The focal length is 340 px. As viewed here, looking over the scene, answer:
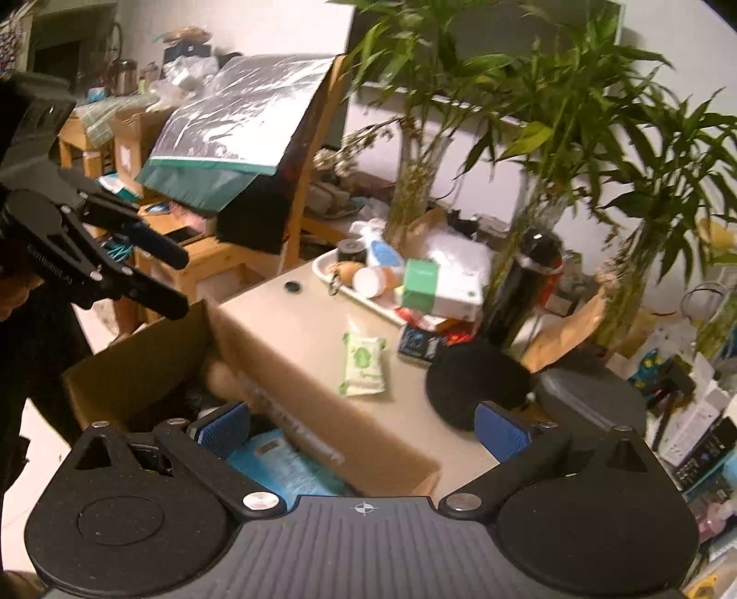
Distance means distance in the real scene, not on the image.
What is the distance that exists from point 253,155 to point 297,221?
0.265 metres

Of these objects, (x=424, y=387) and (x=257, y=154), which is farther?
(x=257, y=154)

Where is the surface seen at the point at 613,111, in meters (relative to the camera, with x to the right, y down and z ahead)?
(0.415, -0.348, 0.382)

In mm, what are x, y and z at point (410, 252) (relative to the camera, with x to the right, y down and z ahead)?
(91, -134, 674)

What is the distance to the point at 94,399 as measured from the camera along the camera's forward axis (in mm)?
223

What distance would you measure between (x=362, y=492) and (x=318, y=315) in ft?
1.180

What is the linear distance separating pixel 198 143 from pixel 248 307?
1.743ft

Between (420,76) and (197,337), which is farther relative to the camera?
(420,76)

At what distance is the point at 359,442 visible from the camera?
0.251 m

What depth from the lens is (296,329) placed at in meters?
0.553

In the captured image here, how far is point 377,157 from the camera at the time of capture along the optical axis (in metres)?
1.280

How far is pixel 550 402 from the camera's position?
448 mm

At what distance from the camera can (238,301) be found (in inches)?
22.83

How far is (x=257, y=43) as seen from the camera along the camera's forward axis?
4.110ft

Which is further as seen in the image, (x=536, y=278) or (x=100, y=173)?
(x=100, y=173)

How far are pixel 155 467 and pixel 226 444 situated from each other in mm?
31

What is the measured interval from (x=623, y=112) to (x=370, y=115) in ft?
3.466

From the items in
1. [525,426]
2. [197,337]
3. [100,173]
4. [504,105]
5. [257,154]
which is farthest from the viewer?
[100,173]

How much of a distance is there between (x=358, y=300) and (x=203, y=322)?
0.353 metres

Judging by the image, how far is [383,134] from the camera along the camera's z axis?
49.8 centimetres

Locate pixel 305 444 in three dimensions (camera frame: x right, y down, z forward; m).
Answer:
(-0.052, 0.109, 0.288)

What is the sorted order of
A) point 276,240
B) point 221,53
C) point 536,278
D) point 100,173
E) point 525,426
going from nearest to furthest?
point 525,426, point 536,278, point 276,240, point 100,173, point 221,53

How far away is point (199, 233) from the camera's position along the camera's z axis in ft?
2.498
